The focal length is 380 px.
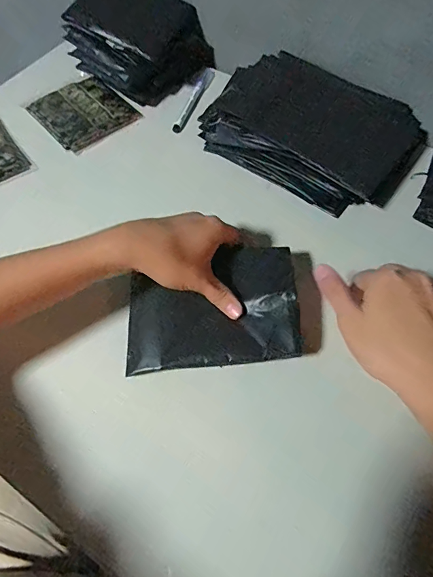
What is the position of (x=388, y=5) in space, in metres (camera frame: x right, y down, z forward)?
(0.213, -0.350, 0.465)

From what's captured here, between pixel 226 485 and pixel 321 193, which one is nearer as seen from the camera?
pixel 226 485

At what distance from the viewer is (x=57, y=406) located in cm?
35.5

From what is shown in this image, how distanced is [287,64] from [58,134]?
0.34m

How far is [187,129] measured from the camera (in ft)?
1.79

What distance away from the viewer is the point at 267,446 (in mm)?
363

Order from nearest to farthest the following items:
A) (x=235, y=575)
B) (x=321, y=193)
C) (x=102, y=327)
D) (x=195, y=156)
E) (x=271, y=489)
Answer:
(x=235, y=575)
(x=271, y=489)
(x=102, y=327)
(x=321, y=193)
(x=195, y=156)

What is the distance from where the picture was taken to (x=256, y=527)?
32.9cm

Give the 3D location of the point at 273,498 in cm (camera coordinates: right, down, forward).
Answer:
(5.0, 18.2, 33.9)

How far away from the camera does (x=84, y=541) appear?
31.5 cm

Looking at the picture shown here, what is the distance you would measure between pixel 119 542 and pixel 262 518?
0.12 metres

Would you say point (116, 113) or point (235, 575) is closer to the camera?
point (235, 575)

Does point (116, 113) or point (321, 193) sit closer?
point (321, 193)

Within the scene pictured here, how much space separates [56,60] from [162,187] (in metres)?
0.31

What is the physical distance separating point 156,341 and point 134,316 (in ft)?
0.12

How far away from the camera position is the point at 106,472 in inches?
13.48

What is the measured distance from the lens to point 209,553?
320 mm

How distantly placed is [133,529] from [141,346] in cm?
15.3

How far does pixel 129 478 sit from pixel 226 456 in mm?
88

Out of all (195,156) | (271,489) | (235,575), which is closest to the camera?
(235,575)

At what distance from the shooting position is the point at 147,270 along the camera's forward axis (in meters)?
0.34

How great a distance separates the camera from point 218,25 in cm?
58.1

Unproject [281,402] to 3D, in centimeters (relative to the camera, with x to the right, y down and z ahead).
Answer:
(6.3, 11.1, 37.9)
